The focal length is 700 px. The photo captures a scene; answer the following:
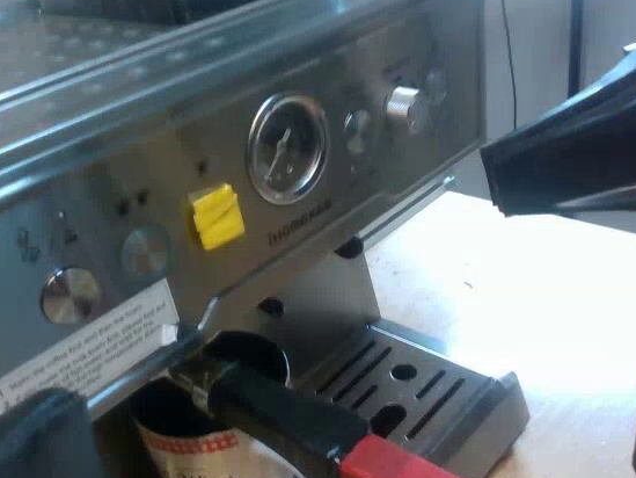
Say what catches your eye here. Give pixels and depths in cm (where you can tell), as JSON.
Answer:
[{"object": "round pressure gauge", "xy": [289, 146], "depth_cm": 27.9}, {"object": "red-and-white checked band", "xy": [192, 444]}, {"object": "yellow tag", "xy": [217, 214], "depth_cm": 25.6}, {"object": "slotted black drip tray", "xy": [425, 393], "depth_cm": 47.0}, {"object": "brushed-steel espresso machine", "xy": [101, 144], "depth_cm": 21.8}, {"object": "dark handle", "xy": [273, 412], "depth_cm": 27.5}]

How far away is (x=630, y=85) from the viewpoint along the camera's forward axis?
0.232 meters

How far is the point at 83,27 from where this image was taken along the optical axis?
33.2 centimetres

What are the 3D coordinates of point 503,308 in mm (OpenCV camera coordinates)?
(168, 63, 630)

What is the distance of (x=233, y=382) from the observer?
0.293 metres

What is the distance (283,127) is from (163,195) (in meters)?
0.059

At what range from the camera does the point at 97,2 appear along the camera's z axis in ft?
1.112

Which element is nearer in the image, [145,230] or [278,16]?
[145,230]

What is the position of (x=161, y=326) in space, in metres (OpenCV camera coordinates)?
(-0.056, 0.031, 0.254)

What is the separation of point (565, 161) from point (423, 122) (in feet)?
0.370

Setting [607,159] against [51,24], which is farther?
[51,24]

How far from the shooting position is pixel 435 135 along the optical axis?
35.5 centimetres

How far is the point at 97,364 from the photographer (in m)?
0.238

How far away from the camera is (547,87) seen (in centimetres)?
157.7

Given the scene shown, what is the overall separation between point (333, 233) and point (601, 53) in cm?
134.7

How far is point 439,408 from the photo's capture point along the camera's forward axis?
45.6 cm

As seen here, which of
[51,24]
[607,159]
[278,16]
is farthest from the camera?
[51,24]

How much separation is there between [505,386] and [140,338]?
0.301 m
